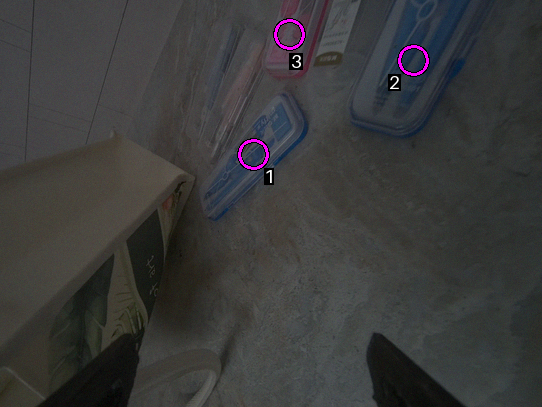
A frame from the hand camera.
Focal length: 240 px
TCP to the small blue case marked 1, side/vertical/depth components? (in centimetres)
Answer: 0.2 cm right, 2.7 cm up, 16.8 cm forward
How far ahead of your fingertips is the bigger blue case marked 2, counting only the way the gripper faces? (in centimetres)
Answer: 9.6 cm
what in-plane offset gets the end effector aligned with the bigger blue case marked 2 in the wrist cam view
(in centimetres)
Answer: 9.4 cm right, 9.8 cm up
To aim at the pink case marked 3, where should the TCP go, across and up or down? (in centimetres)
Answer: 3.4 cm right, 12.2 cm up
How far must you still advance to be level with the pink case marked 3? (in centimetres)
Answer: 18.5 cm
